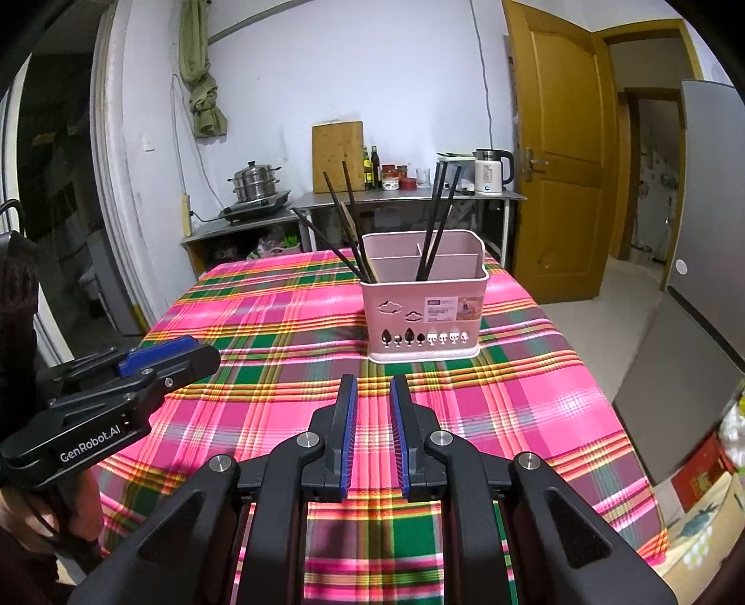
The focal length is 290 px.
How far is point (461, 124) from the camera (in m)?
1.442
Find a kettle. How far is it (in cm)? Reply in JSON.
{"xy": [490, 179], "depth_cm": 120.7}
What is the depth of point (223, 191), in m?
1.634
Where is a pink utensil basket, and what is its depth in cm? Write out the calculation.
Position in the image: (430, 320)
Edge pixels: (363, 299), (484, 293)
Size in pixels = √((484 - 363)² + (299 - 293)²) = 121 px
Real size ≈ 13.9 cm
Distance from the camera = focal length · real size / size in pixels = 290 · 13.9 / 121 = 33.3 cm
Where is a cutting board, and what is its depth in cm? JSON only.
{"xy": [337, 141], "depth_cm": 148.4}
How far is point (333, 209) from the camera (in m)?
1.582
